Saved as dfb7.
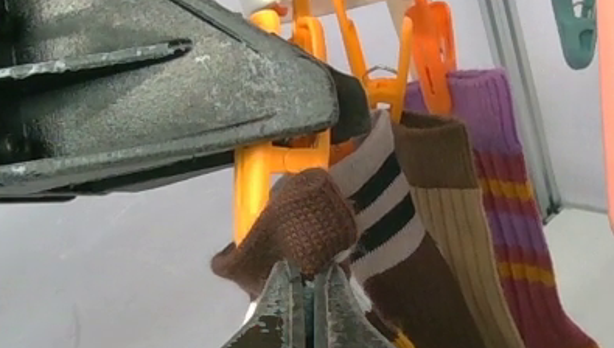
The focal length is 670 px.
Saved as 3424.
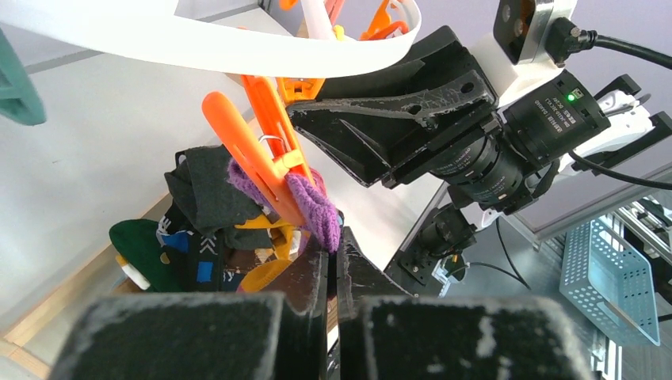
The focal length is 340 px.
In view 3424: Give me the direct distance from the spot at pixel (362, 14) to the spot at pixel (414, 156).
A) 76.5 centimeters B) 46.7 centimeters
A

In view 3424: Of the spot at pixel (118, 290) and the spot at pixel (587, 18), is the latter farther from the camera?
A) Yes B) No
A

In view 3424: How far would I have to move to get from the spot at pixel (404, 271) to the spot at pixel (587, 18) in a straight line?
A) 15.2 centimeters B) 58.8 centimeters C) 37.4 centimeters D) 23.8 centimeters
B

